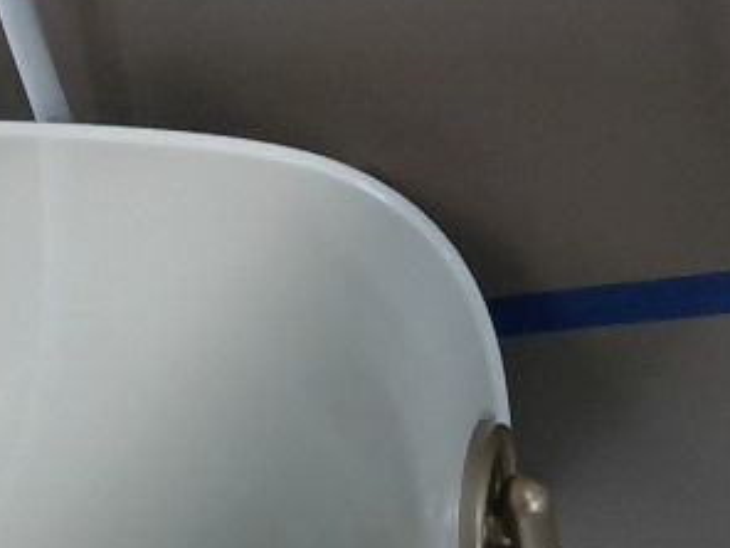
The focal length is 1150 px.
Depth of the spot at pixel (713,206) from the viewer? Answer in a sentence.
Answer:
The spot at pixel (713,206) sits 0.220 meters from the camera.
Estimate the distance from the camera to the spot at pixel (526,307). Answer in a sentence.
Answer:
The spot at pixel (526,307) lies at roughly 0.243 meters from the camera.
What is the Euclidean distance between the spot at pixel (526,307) and the spot at pixel (319,129)? Reply in plain English.
Answer:
Straight-line distance, the spot at pixel (526,307) to the spot at pixel (319,129): 0.057 meters.
Depth of the spot at pixel (319,129) from the viewer? Answer in a sentence.
Answer:
The camera sees the spot at pixel (319,129) at a depth of 0.235 meters.
does the spot at pixel (154,354) exceed 0.53 meters in distance from the camera
Write 1 for yes and 0 for no.
Answer:
0
Compute the depth of the spot at pixel (546,186) in camera coordinates. Answer in a sentence.
Answer:
From the lens, the spot at pixel (546,186) is about 0.227 meters away.
What depth does the camera see the spot at pixel (644,272) at? Answer in a sentence.
Answer:
Along the camera's viewing axis, the spot at pixel (644,272) is 0.231 meters out.
What is the distance between the camera and the spot at pixel (565,6)? Answer in a sentence.
Answer:
The estimated depth of the spot at pixel (565,6) from the camera is 0.208 meters.
